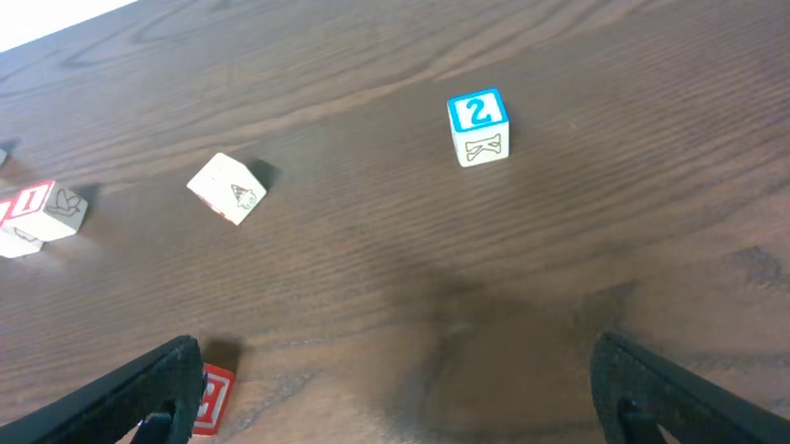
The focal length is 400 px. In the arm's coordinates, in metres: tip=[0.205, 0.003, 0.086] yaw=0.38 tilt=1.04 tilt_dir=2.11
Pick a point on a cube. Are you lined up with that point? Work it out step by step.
Cube: at (478, 115)
Spot straight below the gripper: (448, 421)
Error right in the image: about 0.031 m
Error up in the image: about 0.148 m
Image right, in the arm's axes = (cos(yaw), sin(yaw)) = (cos(0.38), sin(0.38)) = (0.929, 0.371)
Image up, in the arm's axes = (-sin(yaw), cos(yaw)) = (-0.371, 0.929)
Move = error right * image right + error up * image up = 0.031 * (0.929, 0.371) + 0.148 * (-0.371, 0.929) = (-0.026, 0.149) m
New position = tip + move = (0.205, 0.003) + (-0.026, 0.149) = (0.179, 0.152) m
Length of the move = sqrt((-0.026)^2 + 0.149^2) = 0.151 m
Lined up (within 0.02 m)? 0.151 >= 0.02, so no
